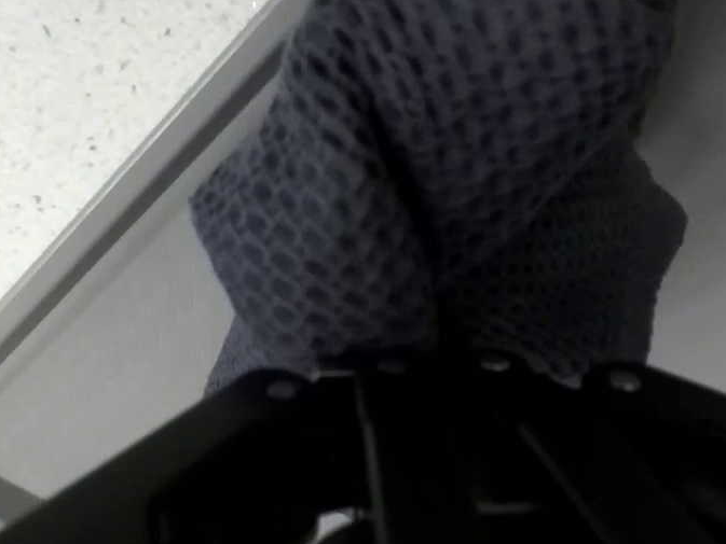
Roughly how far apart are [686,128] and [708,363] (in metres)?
0.112

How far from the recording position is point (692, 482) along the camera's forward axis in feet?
0.394

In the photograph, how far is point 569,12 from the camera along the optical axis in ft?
0.403

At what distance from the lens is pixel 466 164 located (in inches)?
5.24

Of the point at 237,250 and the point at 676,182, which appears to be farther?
the point at 676,182

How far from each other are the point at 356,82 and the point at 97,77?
15.8 centimetres

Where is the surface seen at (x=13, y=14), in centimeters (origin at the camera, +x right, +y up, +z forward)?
(-11.2, 8.3, 23.8)

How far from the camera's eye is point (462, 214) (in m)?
0.139

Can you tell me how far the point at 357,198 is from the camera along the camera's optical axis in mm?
126

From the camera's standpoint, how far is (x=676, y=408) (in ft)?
0.394

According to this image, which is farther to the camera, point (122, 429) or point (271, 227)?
point (122, 429)

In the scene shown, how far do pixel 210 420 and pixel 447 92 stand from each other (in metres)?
0.063

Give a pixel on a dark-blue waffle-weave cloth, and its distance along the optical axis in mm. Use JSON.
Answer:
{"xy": [475, 94], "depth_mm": 128}

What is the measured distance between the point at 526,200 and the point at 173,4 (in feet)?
0.500

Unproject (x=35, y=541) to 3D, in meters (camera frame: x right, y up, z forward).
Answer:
(-0.037, -0.031, 0.086)

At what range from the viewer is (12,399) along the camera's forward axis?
0.323m

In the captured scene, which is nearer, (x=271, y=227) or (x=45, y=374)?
(x=271, y=227)

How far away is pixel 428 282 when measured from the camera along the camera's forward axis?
0.451 ft
